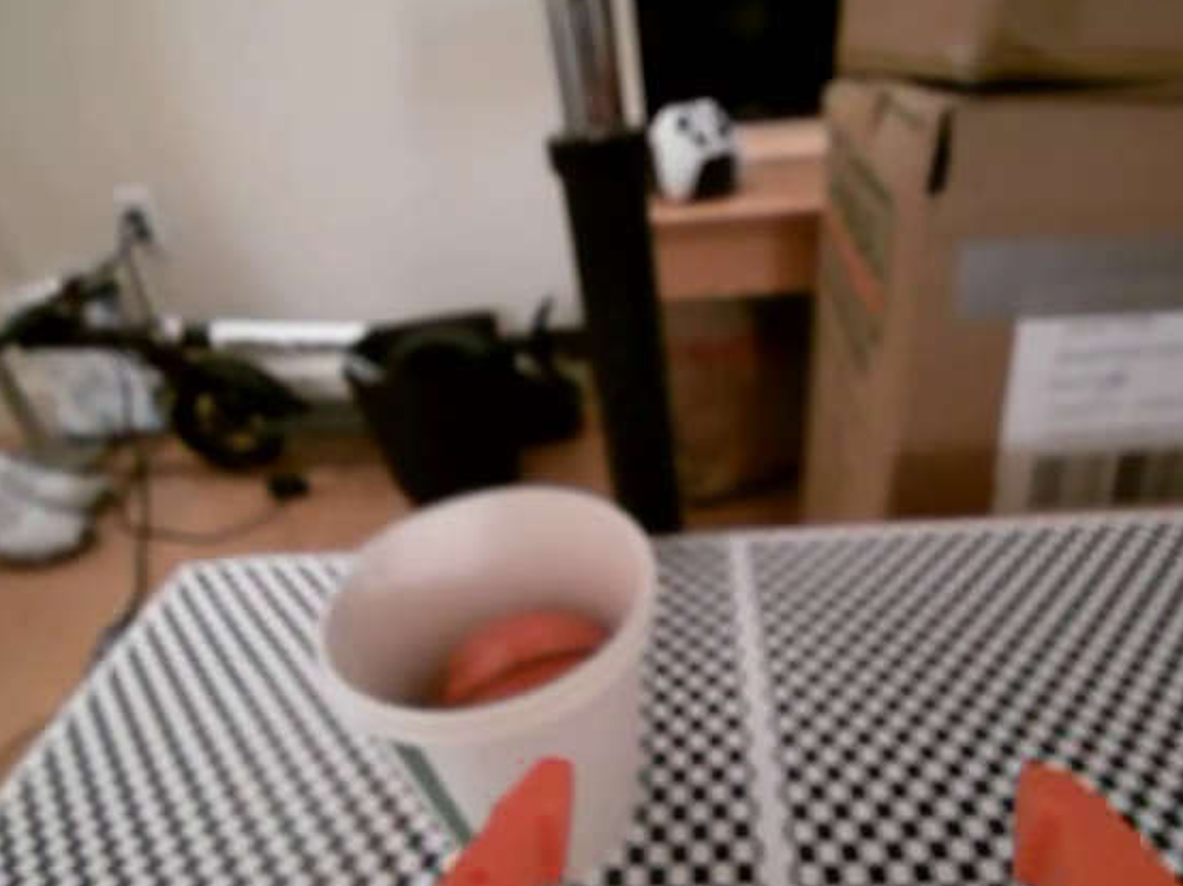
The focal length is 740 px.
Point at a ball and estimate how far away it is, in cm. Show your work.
Position in the image: (514, 658)
Endpoints: (435, 693), (590, 616)
Apparent size = sqrt((590 - 435)^2 + (693 - 616)^2) = 173 px
Real size ≈ 5.4 cm
Distance = focal length * real size / apparent size = 740 * 5.4 / 173 = 23.1 cm
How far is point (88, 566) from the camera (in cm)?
118.0
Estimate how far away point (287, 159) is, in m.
1.160
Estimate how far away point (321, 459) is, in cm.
138.7
